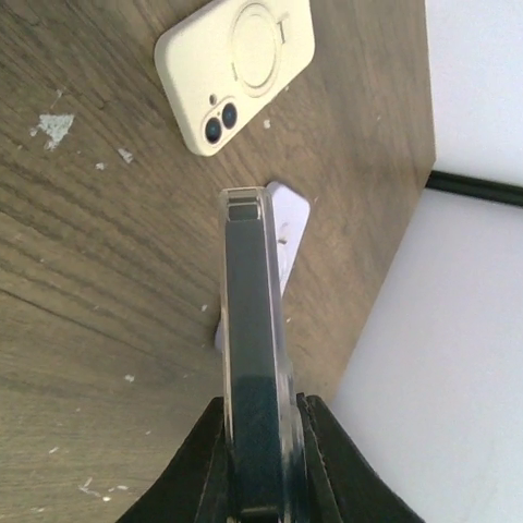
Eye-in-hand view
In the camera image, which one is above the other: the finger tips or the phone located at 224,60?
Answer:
The phone located at 224,60 appears above the finger tips in the camera image.
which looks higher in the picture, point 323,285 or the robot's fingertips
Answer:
Point 323,285 is higher in the picture.
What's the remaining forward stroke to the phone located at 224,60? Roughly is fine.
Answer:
Around 22 centimetres forward.
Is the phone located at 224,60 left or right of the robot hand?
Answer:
Left, that's it.
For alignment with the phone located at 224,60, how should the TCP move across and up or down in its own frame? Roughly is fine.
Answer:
Move 3 centimetres left and 8 centimetres up.
